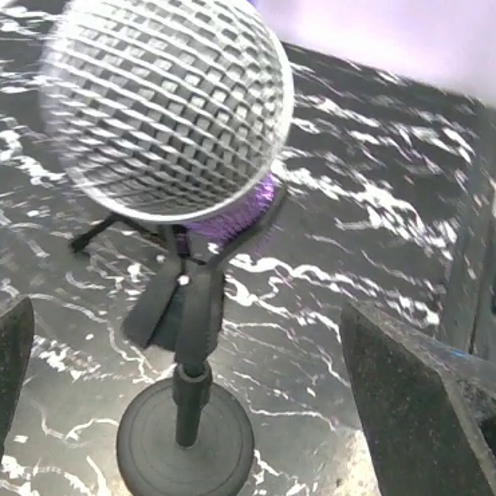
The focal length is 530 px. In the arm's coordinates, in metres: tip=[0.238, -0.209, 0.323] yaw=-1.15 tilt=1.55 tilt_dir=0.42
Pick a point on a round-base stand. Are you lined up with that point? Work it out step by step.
Round-base stand: pixel (180, 483)
Going straight down, the gripper lands at: (185, 311)
Offset right in the picture ~ 0.009 m
Offset up in the picture ~ 0.030 m (as if seen from straight overhead; perspective puts the point's pixel below the landing spot)
Picture right, in the arm's axes = (cos(yaw), sin(yaw)) = (cos(-1.15), sin(-1.15)) = (0.408, -0.913)
Picture up, in the arm's axes = (-sin(yaw), cos(yaw)) = (0.913, 0.408)
Move = offset right * picture right + offset up * picture up = 0.009 * (0.408, -0.913) + 0.030 * (0.913, 0.408) = (0.031, 0.004) m
New position = tip + move = (0.238, -0.209) + (0.031, 0.004) = (0.269, -0.205) m
Length of the move = sqrt(0.031**2 + 0.004**2) = 0.031 m
Lined up (within 0.02 m)? 0.031 >= 0.02, so no
